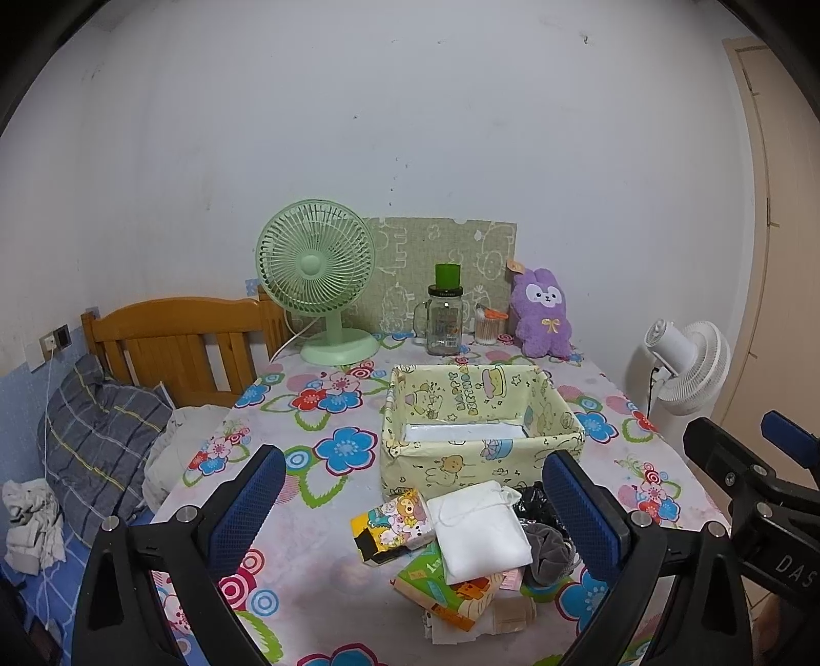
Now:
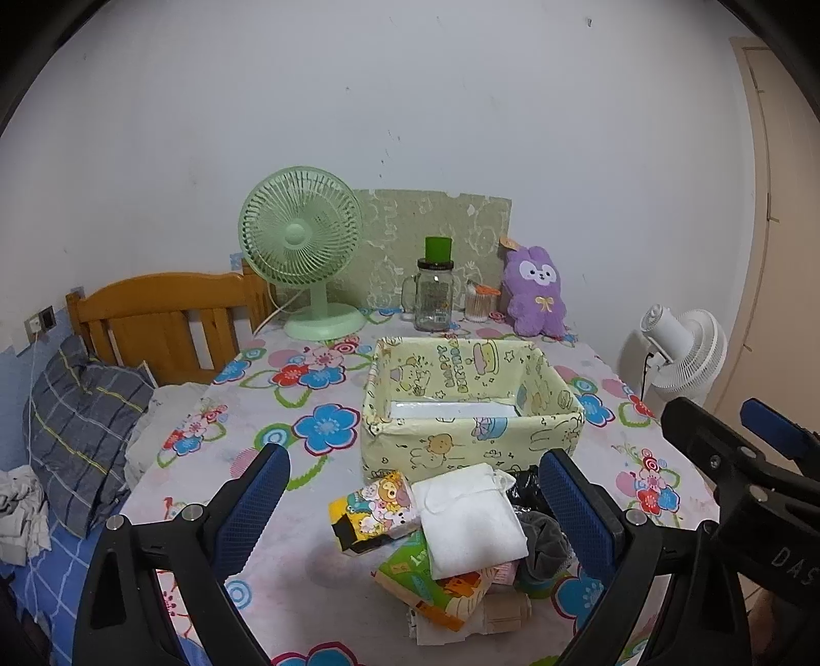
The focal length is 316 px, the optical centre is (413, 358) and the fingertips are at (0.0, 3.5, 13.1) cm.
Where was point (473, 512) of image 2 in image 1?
[482, 524]
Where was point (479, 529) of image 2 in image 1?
[488, 540]
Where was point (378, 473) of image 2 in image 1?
[396, 490]
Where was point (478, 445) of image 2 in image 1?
[487, 465]
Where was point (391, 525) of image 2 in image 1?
[409, 537]
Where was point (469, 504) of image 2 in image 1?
[478, 517]
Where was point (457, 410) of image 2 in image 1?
[468, 432]
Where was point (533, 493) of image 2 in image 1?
[538, 506]
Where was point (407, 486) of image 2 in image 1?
[423, 502]
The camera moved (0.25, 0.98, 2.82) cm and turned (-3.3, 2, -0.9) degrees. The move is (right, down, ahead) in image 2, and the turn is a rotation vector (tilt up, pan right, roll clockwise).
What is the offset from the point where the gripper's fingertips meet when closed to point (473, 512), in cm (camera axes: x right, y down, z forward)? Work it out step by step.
In image 1: (482, 524)
Lens distortion: too large to triangulate
Depth ~ 20.9 cm
Right of the camera ~ 4.4 cm
Down from the camera ~ 11.3 cm
Offset = (right, down, depth) - fingertips = (4.4, 11.3, 20.9) - (0.0, 3.5, 13.1) = (4.4, 7.8, 7.8) cm
Between the fingers? no
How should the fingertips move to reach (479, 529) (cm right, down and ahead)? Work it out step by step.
In image 1: (488, 540)
Lens distortion: too large to triangulate
Depth ~ 19.5 cm
Right of the camera ~ 4.6 cm
Down from the camera ~ 12.0 cm
Offset = (right, down, depth) - fingertips = (4.6, 12.0, 19.5) - (0.0, 3.5, 13.1) = (4.6, 8.5, 6.4) cm
Between the fingers? no
